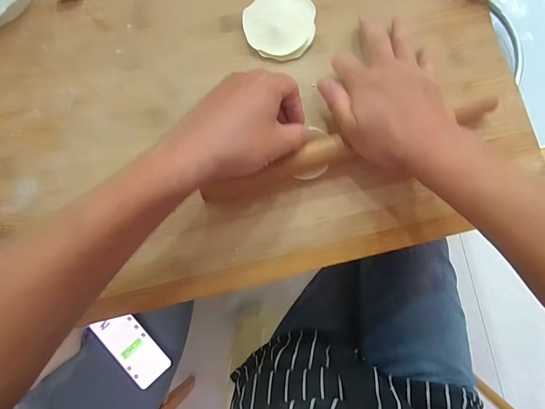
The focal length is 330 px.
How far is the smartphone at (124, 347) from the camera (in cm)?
57.9
